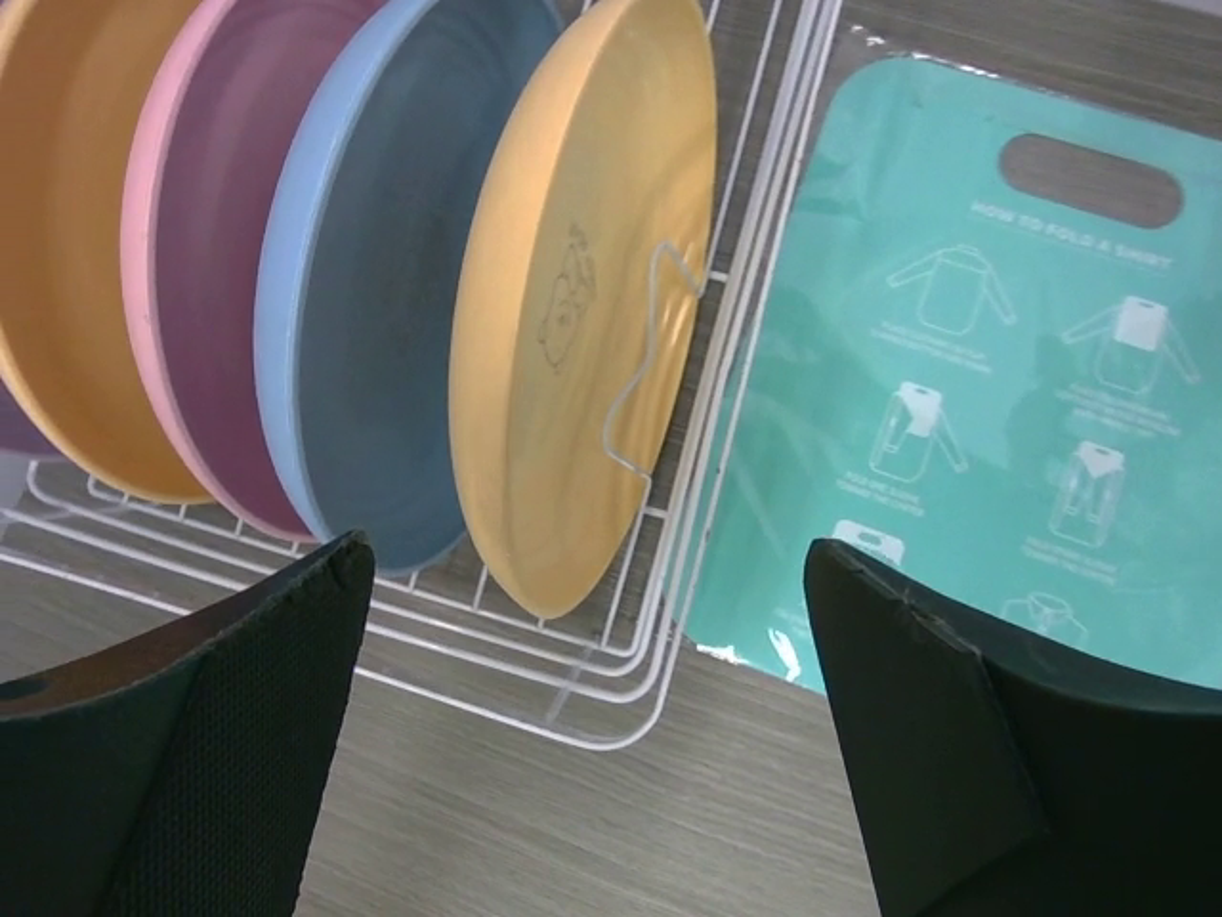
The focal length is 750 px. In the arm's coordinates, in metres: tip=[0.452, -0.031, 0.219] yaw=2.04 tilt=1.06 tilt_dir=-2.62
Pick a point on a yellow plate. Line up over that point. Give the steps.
Yellow plate: at (79, 62)
Where the gripper would land: (643, 578)
Gap right in the picture: about -0.141 m
Gap up in the picture: about 0.133 m
Picture right, in the arm's axes = (cos(yaw), sin(yaw)) = (cos(2.04), sin(2.04)) = (-0.452, 0.892)
Picture up, in the arm's axes = (-sin(yaw), cos(yaw)) = (-0.892, -0.452)
Move = gap right * picture right + gap up * picture up = -0.141 * (-0.452, 0.892) + 0.133 * (-0.892, -0.452) = (-0.055, -0.186) m
New position = tip + move = (0.452, -0.031) + (-0.055, -0.186) = (0.397, -0.217) m
Distance to move = sqrt((-0.055)^2 + (-0.186)^2) = 0.194 m
Lined up to begin with (within 0.02 m)? 0.194 >= 0.02, so no
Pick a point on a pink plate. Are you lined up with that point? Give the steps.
Pink plate: at (243, 67)
Where the gripper would land: (643, 578)
Gap right in the picture: about -0.092 m
Gap up in the picture: about 0.125 m
Picture right, in the arm's axes = (cos(yaw), sin(yaw)) = (cos(2.04), sin(2.04)) = (-0.452, 0.892)
Picture up, in the arm's axes = (-sin(yaw), cos(yaw)) = (-0.892, -0.452)
Move = gap right * picture right + gap up * picture up = -0.092 * (-0.452, 0.892) + 0.125 * (-0.892, -0.452) = (-0.070, -0.139) m
New position = tip + move = (0.452, -0.031) + (-0.070, -0.139) = (0.382, -0.170) m
Distance to move = sqrt((-0.070)^2 + (-0.139)^2) = 0.156 m
Lined up (within 0.02 m)? 0.156 >= 0.02, so no
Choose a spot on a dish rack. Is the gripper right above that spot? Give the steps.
Dish rack: at (579, 679)
Where the gripper would land: (643, 578)
Gap right in the picture: about -0.030 m
Gap up in the picture: about -0.045 m
Picture right, in the arm's axes = (cos(yaw), sin(yaw)) = (cos(2.04), sin(2.04)) = (-0.452, 0.892)
Picture up, in the arm's axes = (-sin(yaw), cos(yaw)) = (-0.892, -0.452)
Move = gap right * picture right + gap up * picture up = -0.030 * (-0.452, 0.892) + (-0.045) * (-0.892, -0.452) = (0.054, -0.006) m
New position = tip + move = (0.452, -0.031) + (0.054, -0.006) = (0.506, -0.037) m
Distance to move = sqrt(0.054^2 + (-0.006)^2) = 0.054 m
Lined up (within 0.02 m)? 0.054 >= 0.02, so no
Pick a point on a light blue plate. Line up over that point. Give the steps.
Light blue plate: at (388, 161)
Where the gripper would land: (643, 578)
Gap right in the picture: about -0.062 m
Gap up in the picture: about 0.111 m
Picture right, in the arm's axes = (cos(yaw), sin(yaw)) = (cos(2.04), sin(2.04)) = (-0.452, 0.892)
Picture up, in the arm's axes = (-sin(yaw), cos(yaw)) = (-0.892, -0.452)
Move = gap right * picture right + gap up * picture up = -0.062 * (-0.452, 0.892) + 0.111 * (-0.892, -0.452) = (-0.071, -0.105) m
New position = tip + move = (0.452, -0.031) + (-0.071, -0.105) = (0.381, -0.136) m
Distance to move = sqrt((-0.071)^2 + (-0.105)^2) = 0.127 m
Lined up to begin with (within 0.02 m)? 0.127 >= 0.02, so no
